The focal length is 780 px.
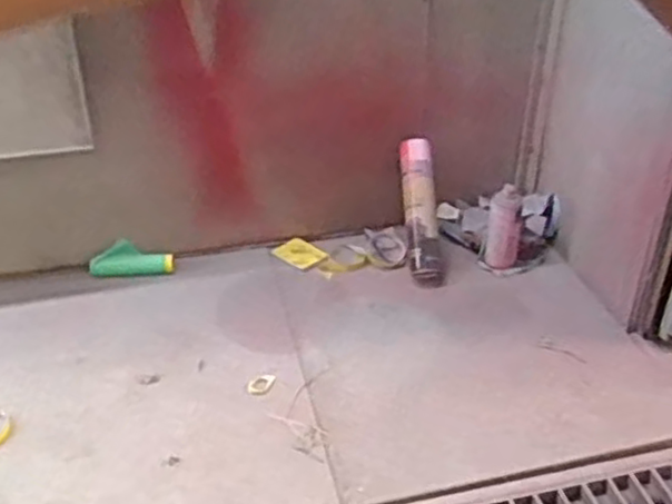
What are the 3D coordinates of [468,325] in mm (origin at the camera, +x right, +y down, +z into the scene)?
(241, 133, 1401)

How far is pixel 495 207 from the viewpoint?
1472mm

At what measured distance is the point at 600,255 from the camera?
5.120ft

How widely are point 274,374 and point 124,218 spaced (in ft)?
1.524

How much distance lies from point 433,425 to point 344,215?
556 millimetres

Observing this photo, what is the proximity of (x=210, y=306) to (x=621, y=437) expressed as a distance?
0.743 meters

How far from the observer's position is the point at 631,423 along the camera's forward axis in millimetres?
1218

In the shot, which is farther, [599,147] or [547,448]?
[599,147]

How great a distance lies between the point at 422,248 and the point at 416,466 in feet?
1.594

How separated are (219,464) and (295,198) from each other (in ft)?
2.000

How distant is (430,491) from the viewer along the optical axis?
1.121 metres

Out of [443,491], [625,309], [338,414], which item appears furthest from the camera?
[625,309]

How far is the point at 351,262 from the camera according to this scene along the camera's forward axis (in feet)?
5.119

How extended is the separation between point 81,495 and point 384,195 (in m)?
0.826

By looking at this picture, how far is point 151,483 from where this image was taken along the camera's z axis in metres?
1.132

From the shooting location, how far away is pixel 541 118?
59.33 inches

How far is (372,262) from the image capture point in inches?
61.33

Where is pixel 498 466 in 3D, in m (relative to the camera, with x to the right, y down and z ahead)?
(0.244, 0.321, 1.155)

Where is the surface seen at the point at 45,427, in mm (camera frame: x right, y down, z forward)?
(-454, 274, 1222)

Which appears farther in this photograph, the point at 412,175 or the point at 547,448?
the point at 412,175

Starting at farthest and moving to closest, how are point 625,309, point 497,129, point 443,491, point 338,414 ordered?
point 497,129 → point 625,309 → point 338,414 → point 443,491

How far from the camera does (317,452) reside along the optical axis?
1.176 metres
